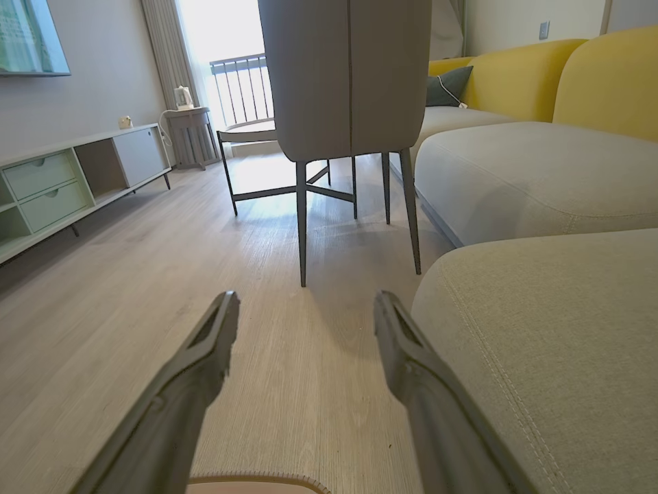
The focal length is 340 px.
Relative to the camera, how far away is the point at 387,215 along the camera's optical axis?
1.582m

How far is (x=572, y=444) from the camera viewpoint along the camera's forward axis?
24.8cm

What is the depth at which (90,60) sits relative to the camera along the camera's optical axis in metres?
2.450

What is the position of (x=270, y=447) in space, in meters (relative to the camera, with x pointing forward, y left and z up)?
(0.632, 0.112, -0.380)

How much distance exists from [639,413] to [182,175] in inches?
141.18

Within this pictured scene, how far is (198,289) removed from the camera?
121.7cm

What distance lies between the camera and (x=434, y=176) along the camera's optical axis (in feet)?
4.506

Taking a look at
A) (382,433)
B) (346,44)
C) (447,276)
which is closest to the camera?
(447,276)

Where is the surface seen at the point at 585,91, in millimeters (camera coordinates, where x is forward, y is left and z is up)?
(1413, -1031, 626)

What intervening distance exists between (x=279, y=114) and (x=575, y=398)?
34.97 inches

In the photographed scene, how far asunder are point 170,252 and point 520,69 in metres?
1.991

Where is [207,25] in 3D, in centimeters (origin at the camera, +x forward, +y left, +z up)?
(341.9, 127.6, 232.7)

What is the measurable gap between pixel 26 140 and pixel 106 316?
1.527 meters

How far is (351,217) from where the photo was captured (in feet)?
5.507

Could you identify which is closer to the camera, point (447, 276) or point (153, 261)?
point (447, 276)

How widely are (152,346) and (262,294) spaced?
369mm

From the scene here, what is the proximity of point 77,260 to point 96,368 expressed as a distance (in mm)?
1027

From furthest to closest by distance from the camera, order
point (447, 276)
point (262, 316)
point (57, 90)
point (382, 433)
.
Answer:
point (57, 90) → point (262, 316) → point (382, 433) → point (447, 276)

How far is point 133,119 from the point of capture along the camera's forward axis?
9.721ft

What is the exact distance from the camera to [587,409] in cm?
26.3

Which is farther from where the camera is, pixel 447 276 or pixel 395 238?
pixel 395 238

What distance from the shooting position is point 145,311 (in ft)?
3.711

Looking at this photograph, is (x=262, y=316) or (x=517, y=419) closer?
(x=517, y=419)
